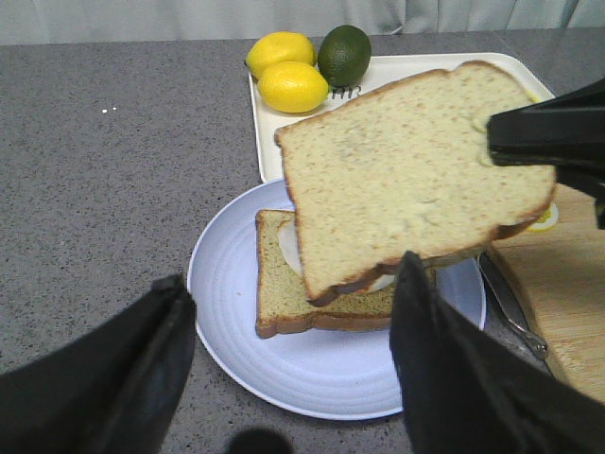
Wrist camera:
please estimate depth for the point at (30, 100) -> The point at (30, 100) sits about 22.1 in away.
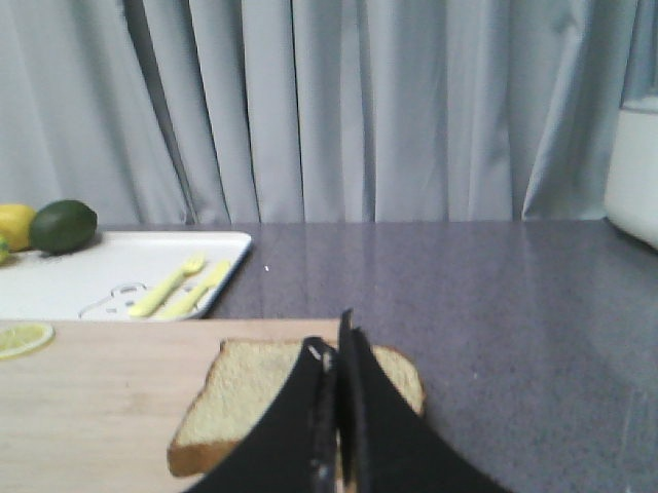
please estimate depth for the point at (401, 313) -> The point at (401, 313) sits about 19.1 in away.
